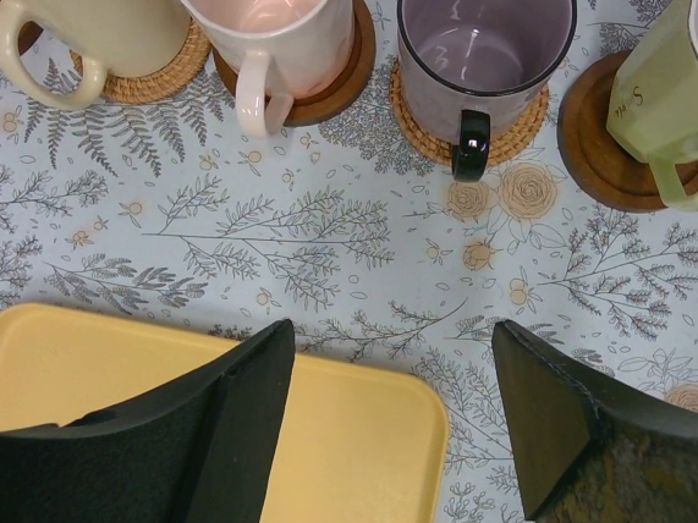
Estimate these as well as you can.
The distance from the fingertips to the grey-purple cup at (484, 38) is 9.6 inches.
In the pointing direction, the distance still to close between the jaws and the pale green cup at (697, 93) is 4.7 inches.
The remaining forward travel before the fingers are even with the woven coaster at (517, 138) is 7.6 inches.
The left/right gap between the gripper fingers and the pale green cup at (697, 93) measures 5.4 inches to the right.
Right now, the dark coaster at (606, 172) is 9.1 inches from the gripper tips.
